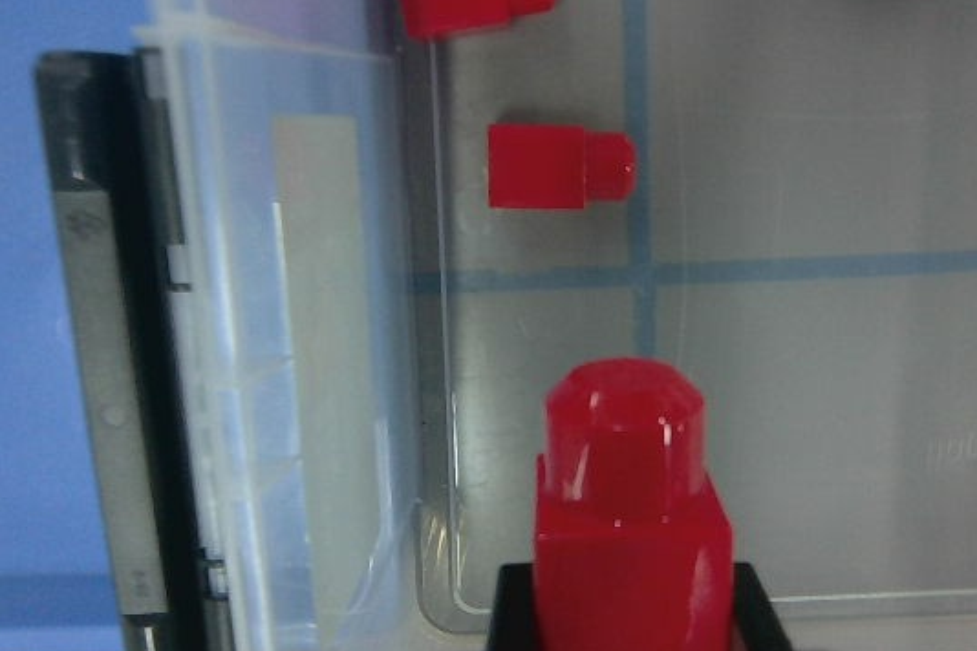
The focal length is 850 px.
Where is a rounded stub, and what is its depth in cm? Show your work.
Location: (626, 439)
Endpoints: (623, 359), (623, 520)
Size in the image = 520 - 359 = 161 px
True size ≈ 2.7 cm
Depth = focal length · true size / size in the image = 850 · 2.7 / 161 = 14.3 cm
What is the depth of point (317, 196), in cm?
24.3
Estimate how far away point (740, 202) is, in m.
0.364
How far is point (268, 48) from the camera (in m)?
0.210
